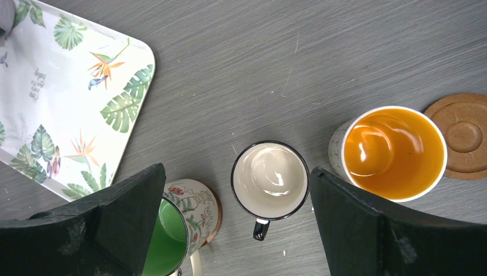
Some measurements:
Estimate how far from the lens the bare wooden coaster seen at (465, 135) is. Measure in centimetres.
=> Maybe 31.2 cm.
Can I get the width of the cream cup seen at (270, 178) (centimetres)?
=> Looks like 8.7 cm.
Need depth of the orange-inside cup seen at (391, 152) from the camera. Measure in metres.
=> It's roughly 0.320 m from the lens.
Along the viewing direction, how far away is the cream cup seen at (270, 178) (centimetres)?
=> Looks like 29.0 cm.
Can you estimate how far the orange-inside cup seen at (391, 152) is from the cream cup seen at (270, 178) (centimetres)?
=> They're about 16.6 cm apart.
